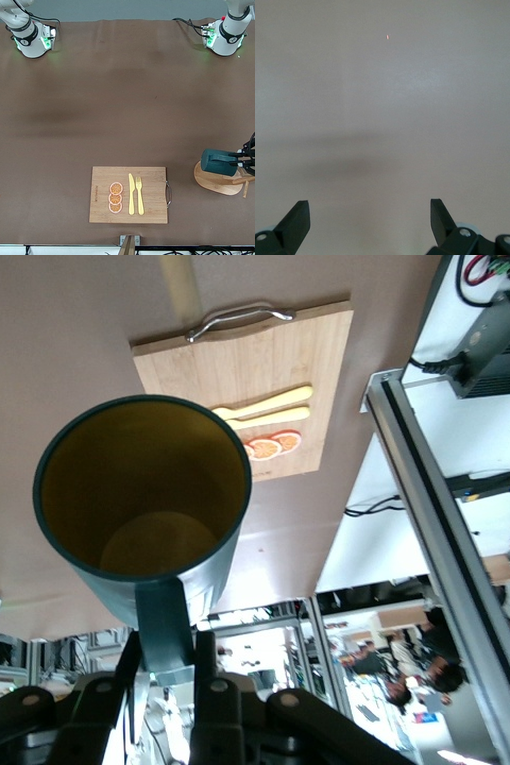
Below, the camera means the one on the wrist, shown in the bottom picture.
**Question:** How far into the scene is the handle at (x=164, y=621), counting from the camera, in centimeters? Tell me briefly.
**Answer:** The depth of the handle at (x=164, y=621) is 13.2 cm.

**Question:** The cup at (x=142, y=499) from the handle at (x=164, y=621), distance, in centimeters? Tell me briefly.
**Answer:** As the crow flies, the cup at (x=142, y=499) to the handle at (x=164, y=621) is 9.6 cm.

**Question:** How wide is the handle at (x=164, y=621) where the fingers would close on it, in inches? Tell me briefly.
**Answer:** A gripper closing on the handle at (x=164, y=621) needs an opening of about 0.7 in.

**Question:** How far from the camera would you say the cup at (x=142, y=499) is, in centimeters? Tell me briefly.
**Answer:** Measured from the camera, the cup at (x=142, y=499) is 21.7 cm away.

